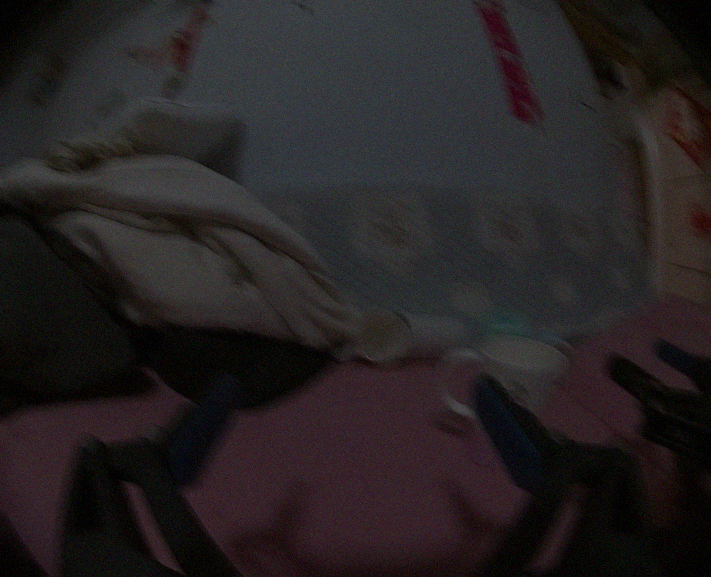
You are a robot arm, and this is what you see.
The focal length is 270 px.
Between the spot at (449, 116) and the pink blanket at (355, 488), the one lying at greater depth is the spot at (449, 116).
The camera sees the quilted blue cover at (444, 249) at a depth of 23.3 inches.
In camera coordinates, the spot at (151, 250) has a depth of 10.0 inches.
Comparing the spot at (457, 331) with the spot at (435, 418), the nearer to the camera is the spot at (435, 418).
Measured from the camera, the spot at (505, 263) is 22.9 inches away.
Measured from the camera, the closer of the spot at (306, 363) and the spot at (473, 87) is the spot at (306, 363).
